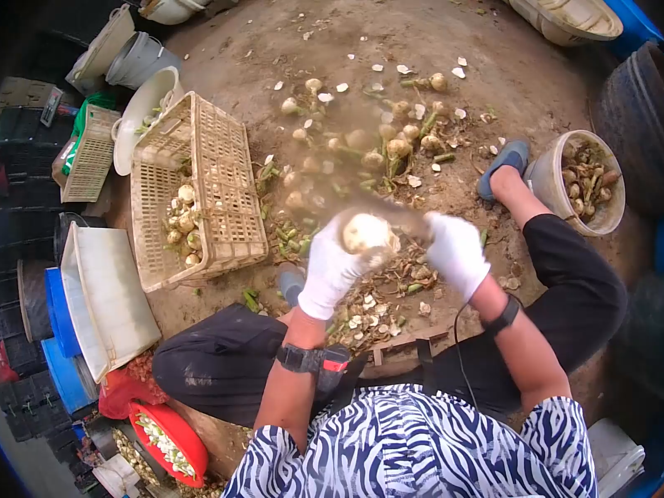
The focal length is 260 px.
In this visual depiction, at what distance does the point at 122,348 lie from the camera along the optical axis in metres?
0.789

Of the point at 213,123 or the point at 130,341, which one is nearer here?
the point at 213,123

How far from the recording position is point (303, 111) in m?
0.733

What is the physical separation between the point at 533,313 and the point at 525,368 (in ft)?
0.574

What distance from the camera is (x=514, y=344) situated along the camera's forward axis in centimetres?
26.9

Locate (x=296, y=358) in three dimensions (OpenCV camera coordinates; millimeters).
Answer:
(-48, 143, 315)

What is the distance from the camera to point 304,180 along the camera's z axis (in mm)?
747

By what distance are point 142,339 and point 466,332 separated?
1.275 meters

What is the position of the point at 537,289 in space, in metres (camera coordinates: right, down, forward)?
(0.607, 0.112, 0.569)

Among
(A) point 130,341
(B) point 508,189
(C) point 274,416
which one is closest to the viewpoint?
(C) point 274,416

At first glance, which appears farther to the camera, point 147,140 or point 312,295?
point 147,140

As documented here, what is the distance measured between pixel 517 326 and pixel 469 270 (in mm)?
110

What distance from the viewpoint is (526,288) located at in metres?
0.578

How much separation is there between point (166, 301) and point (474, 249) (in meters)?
1.147

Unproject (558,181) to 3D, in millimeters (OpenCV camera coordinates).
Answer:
(464, -152, 360)

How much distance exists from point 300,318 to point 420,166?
537 millimetres

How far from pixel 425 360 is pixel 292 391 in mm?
267

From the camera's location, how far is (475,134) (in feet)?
1.995

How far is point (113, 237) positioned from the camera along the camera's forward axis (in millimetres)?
921

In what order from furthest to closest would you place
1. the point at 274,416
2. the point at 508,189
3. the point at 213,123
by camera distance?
the point at 213,123 > the point at 508,189 > the point at 274,416

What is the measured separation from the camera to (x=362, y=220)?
0.319 meters

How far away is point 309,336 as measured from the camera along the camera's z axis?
326mm

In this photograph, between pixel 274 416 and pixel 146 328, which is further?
pixel 146 328
